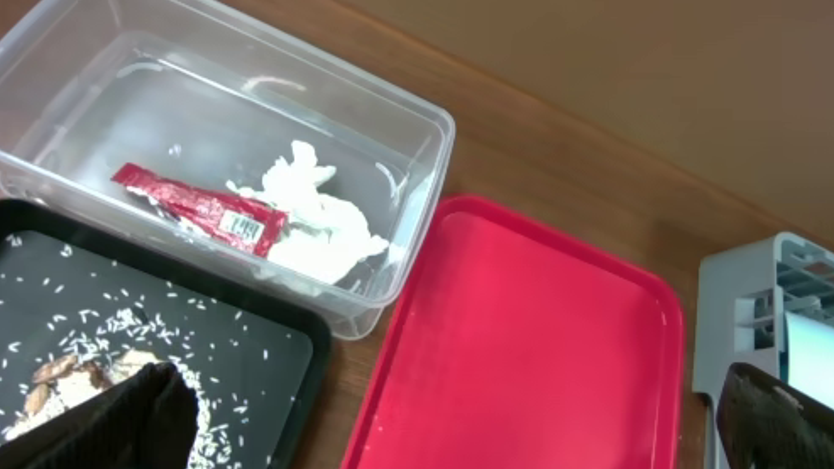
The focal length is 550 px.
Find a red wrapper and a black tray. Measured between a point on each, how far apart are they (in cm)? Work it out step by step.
Red wrapper: pixel (197, 210), depth ≈ 43.7 cm
Black tray: pixel (291, 336), depth ≈ 45.4 cm
Offset in the image plane ≈ 12.6 cm
Depth offset = 45.4 − 43.7 = 1.7 cm
Straight-line distance = √(offset in the image plane² + depth offset²) = √(12.6² + 1.7²) = 12.7 cm
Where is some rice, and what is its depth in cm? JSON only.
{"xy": [102, 346], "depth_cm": 40.5}
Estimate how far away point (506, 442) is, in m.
0.48
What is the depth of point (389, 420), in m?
0.45
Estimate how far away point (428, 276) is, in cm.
51.7
